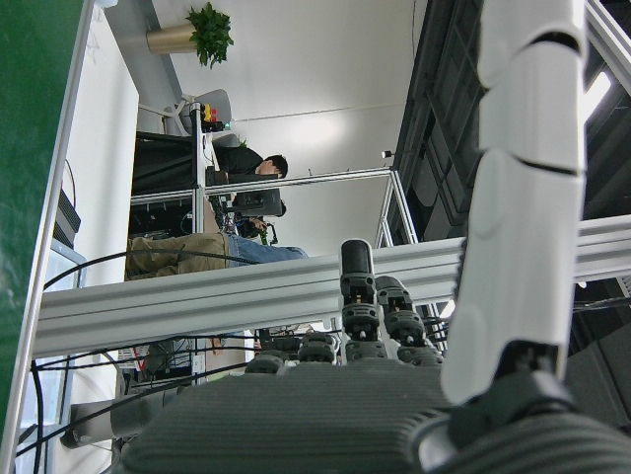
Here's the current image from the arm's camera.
the point at [84, 168] camera distance: 108 cm
camera-to-point at [534, 393] distance: 9 cm
range to the point at [466, 425]: 10 cm
measured distance the point at [466, 425] to the point at [84, 168]: 116 cm
camera depth of the point at [79, 210]: 103 cm
direct distance the point at [556, 313]–the point at [486, 124]: 7 cm
